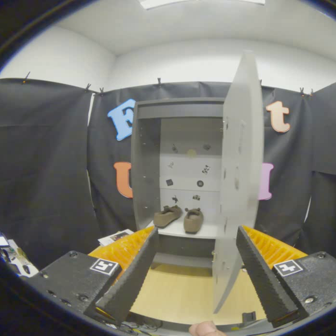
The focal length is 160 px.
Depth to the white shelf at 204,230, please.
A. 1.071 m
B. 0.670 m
B. 0.670 m
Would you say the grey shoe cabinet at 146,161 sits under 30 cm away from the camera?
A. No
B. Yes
A. No
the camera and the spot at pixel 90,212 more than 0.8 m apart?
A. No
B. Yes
B. Yes
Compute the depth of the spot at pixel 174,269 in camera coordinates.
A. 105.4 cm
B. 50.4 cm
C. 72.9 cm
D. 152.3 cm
C. 72.9 cm
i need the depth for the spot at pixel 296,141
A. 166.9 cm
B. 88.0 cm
B. 88.0 cm
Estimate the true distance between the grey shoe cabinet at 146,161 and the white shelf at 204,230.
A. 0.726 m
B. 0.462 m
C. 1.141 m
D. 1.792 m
B. 0.462 m
